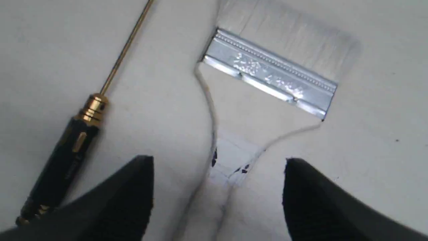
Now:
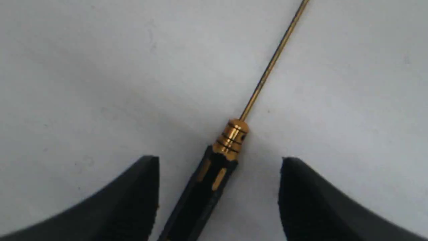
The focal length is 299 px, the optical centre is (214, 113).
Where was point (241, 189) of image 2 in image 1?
[105, 154]
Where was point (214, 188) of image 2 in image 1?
[74, 150]
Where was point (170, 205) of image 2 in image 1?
[39, 176]
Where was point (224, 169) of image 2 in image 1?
[83, 133]
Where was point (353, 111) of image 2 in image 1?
[191, 83]
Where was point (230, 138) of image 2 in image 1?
[91, 109]
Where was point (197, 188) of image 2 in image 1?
[60, 152]
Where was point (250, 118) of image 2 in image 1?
[109, 92]
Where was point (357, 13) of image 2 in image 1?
[189, 10]
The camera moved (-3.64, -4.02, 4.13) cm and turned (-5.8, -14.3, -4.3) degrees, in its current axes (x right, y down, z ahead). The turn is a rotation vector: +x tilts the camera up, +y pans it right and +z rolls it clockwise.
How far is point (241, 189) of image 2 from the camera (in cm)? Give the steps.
In image 1: (105, 154)
Lens distortion: small
With the camera's turn undone = (105, 154) rotated by (5.8, 14.3, 4.3) degrees = (183, 117)
Parallax in y = 117 − 189 = -72 px
Pixels from centre = 117 − 113 = 4 px
Depth = (focal length × move down − pixels from centre × move ahead) ÷ parallax = (299 × (-4.02) − 4 × 4.13) ÷ (-72) = (-1201.98 − 16.52) ÷ (-72) = -1218.5 ÷ (-72) = 16.9 cm
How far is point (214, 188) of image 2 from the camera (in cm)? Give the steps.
In image 1: (74, 150)
Lens distortion: small
With the camera's turn undone = (74, 150) rotated by (5.8, 14.3, 4.3) degrees = (156, 111)
Parallax in y = 111 − 188 = -77 px
Pixels from centre = 111 − 113 = -2 px
Depth = (focal length × move down − pixels from centre × move ahead) ÷ parallax = (299 × (-4.02) − (-2) × 4.13) ÷ (-77) = (-1201.98 − (-8.26)) ÷ (-77) = -1193.72 ÷ (-77) = 15.5 cm
